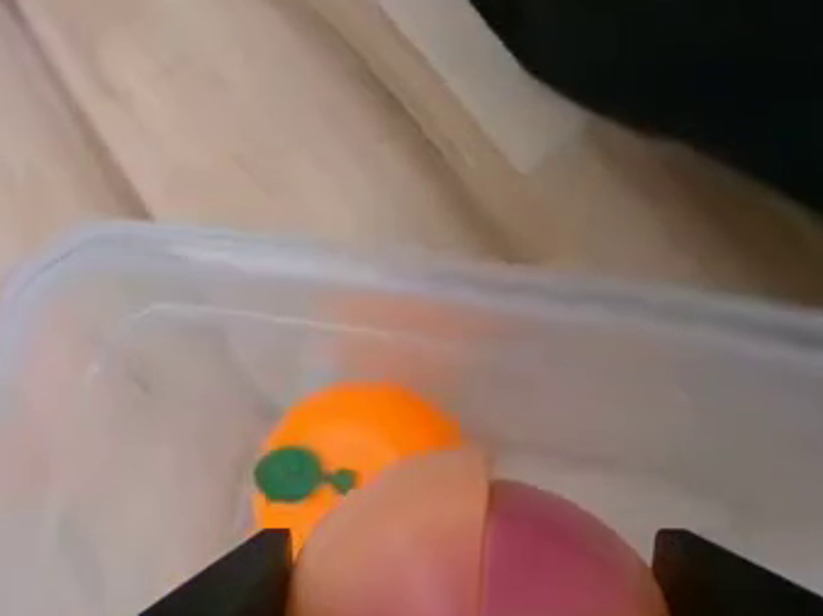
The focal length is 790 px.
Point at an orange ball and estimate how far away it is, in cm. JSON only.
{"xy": [359, 424], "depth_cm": 17.2}
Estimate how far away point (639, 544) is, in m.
0.198
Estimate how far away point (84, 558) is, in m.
0.229
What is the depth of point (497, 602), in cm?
8.5
